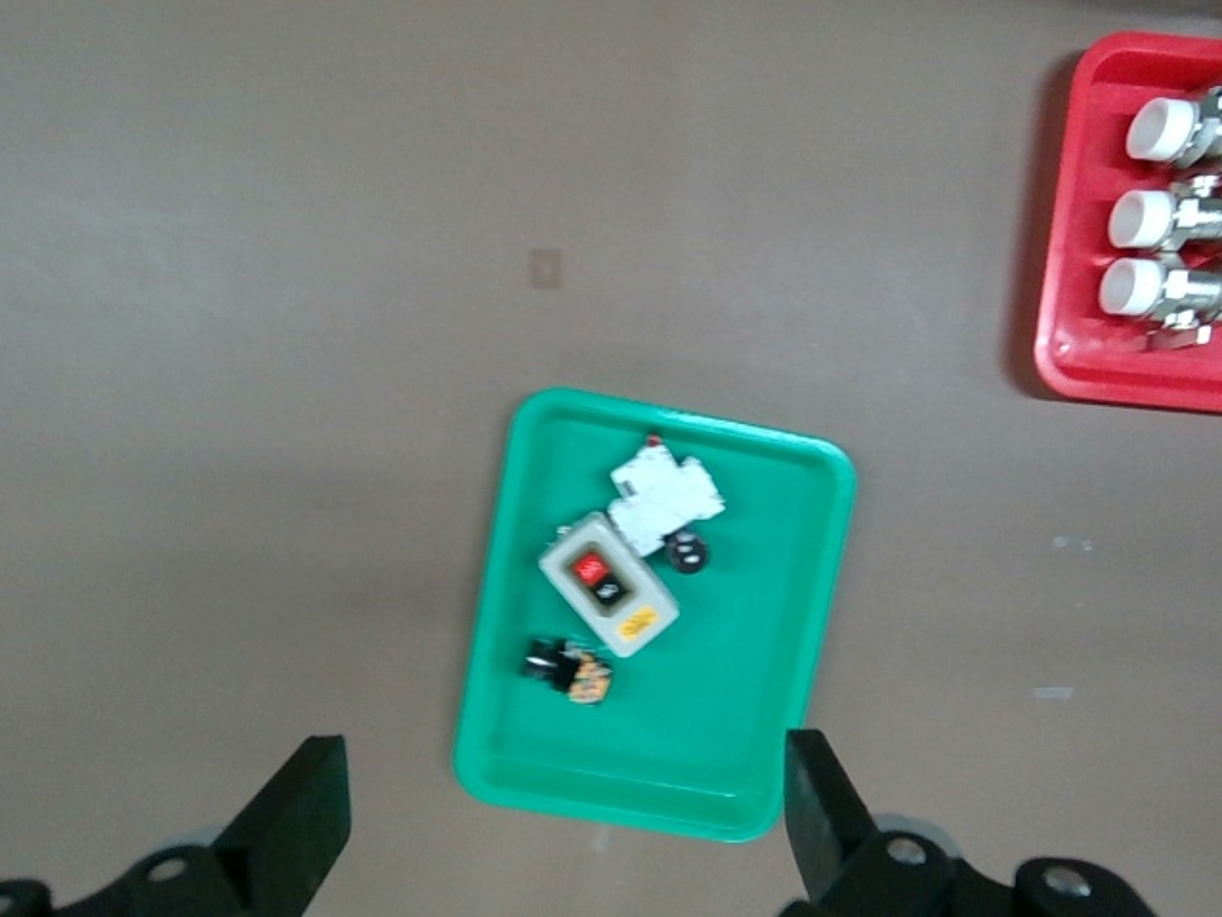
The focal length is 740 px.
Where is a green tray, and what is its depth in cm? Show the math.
Position in the image: (680, 753)
Edges: (614, 822), (691, 412)
Apparent span = √((691 − 614)² + (822 − 412)²) = 417 px
Actual span ≈ 33.0 cm
Distance = focal length × actual span ÷ apparent span = 740 × 33.0 ÷ 417 = 58.6 cm
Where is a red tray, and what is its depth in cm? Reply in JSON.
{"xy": [1093, 354], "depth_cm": 57.5}
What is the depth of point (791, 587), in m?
0.59
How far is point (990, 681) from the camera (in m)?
0.61
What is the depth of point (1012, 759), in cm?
61.4
